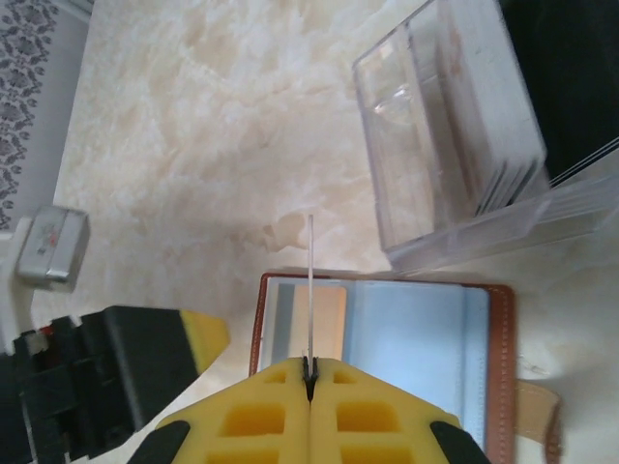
**From where this photo was taken, how far away is the spot at pixel x=185, y=421?
1) 1.7 cm 2) 6.4 cm 3) 3.3 cm**
2

**What's the range from the camera to the spot at pixel x=500, y=104?
1) 21.3 cm 2) 4.1 cm 3) 7.1 cm 4) 12.3 cm**
4

**i need the depth for the spot at pixel x=543, y=102
1) 25.2 cm 2) 47.4 cm 3) 13.3 cm 4) 7.1 cm**
3

**Which is the more faraway one, the spot at pixel x=555, y=394 or the spot at pixel x=225, y=280?
1) the spot at pixel x=555, y=394 2) the spot at pixel x=225, y=280**
2

